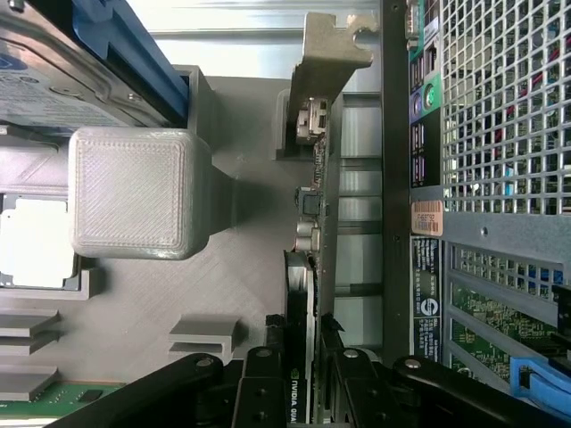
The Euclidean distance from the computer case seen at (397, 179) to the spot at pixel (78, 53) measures 16.4 centimetres.
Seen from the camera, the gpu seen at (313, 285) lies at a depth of 13.5 centimetres.
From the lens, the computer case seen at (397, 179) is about 20.2 centimetres away.
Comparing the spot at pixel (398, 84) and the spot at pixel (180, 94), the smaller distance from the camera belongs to the spot at pixel (180, 94).
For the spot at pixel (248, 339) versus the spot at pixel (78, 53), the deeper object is the spot at pixel (248, 339).
